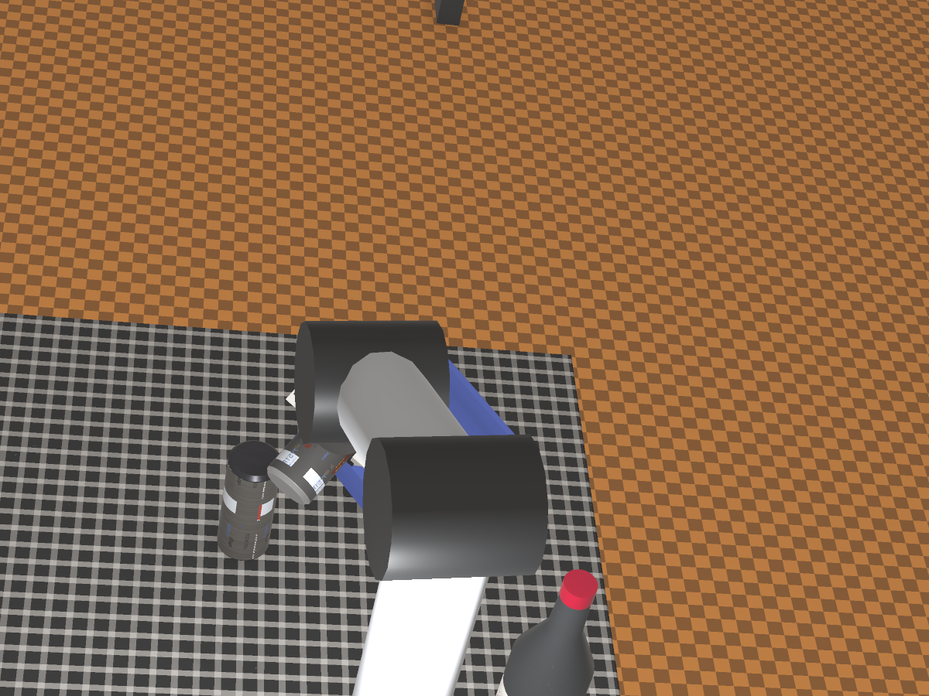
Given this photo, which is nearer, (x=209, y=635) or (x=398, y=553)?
(x=398, y=553)

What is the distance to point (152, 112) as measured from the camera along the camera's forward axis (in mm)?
3838

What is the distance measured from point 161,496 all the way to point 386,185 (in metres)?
1.88

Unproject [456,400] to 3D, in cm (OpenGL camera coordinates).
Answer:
(-0.9, -5.9, -216.7)

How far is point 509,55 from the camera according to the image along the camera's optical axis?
13.702ft

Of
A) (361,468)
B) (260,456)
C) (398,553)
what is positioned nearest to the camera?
(398,553)

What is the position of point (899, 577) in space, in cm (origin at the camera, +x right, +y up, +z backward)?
(75.2, -39.7, -333.9)

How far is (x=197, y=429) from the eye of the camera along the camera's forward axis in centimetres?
207.6

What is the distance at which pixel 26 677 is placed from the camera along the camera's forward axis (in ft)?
5.99

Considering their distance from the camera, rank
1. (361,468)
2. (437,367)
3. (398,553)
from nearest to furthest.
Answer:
(398,553), (437,367), (361,468)

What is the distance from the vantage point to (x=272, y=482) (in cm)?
188.5

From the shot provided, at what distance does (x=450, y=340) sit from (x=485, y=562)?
2.19 metres

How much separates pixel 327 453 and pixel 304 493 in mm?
44

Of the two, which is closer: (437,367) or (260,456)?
(437,367)

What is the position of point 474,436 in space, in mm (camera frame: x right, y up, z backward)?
(7, -64, -1387)

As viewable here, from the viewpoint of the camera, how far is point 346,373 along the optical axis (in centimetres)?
156.5

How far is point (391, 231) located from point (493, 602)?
181.0 cm

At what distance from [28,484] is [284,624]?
1.010ft

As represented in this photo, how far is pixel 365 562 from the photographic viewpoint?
1992mm

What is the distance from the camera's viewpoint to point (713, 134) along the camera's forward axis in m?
4.11

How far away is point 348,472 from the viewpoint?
2038 millimetres

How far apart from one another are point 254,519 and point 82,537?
18.2 centimetres

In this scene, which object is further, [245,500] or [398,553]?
[245,500]
